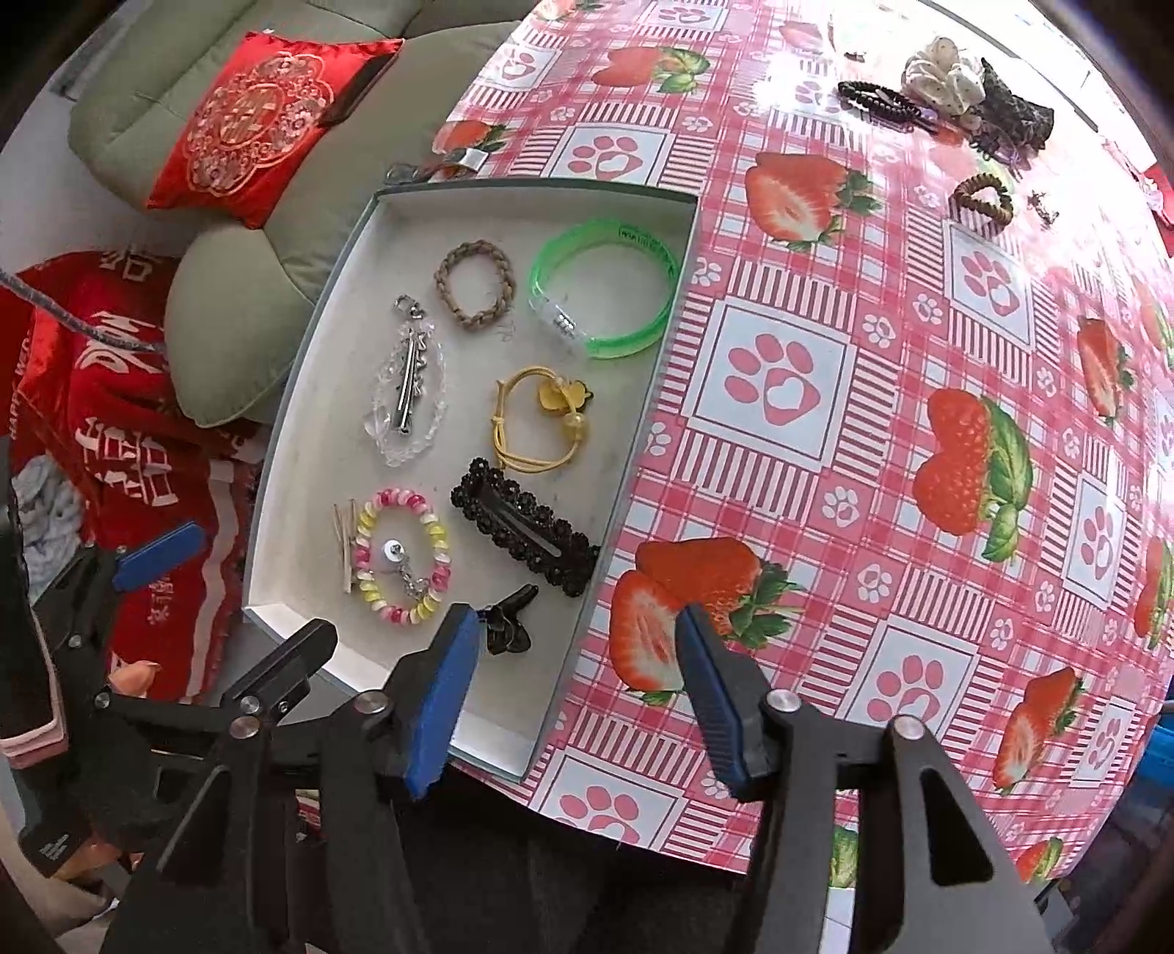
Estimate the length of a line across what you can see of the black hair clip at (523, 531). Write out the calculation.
Physical span: about 2.8 cm
Opposite edges: (508, 551), (544, 506)
Span in pixels = sqrt((544 - 508)^2 + (551 - 506)^2) = 58 px
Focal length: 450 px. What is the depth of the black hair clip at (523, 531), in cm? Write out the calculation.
Depth = focal length * physical span / span in pixels = 450 * 2.8 / 58 = 21.7 cm
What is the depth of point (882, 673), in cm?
17.3
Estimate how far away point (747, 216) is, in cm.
20.1
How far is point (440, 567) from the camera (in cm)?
22.2
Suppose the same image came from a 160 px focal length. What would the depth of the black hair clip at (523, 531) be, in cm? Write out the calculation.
Depth = focal length * physical span / span in pixels = 160 * 2.8 / 58 = 7.7 cm
